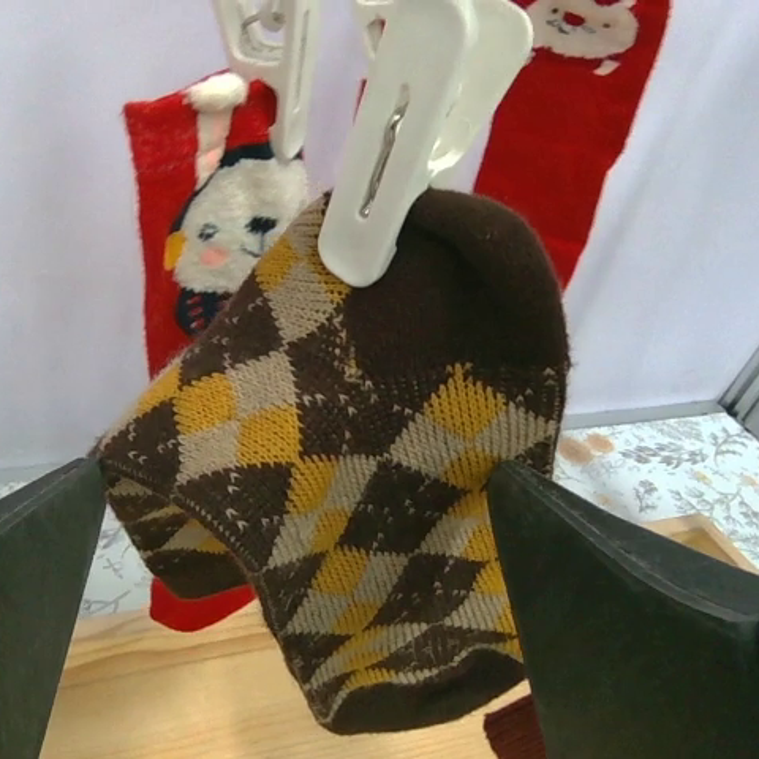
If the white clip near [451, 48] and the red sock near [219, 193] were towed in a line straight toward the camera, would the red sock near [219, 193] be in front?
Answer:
no
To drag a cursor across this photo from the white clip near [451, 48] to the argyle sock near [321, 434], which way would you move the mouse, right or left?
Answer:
left
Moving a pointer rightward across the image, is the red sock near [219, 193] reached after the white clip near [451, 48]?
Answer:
no
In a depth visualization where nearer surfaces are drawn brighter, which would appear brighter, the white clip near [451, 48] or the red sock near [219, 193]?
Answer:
the white clip
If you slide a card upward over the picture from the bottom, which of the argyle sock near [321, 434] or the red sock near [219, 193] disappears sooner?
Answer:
the argyle sock
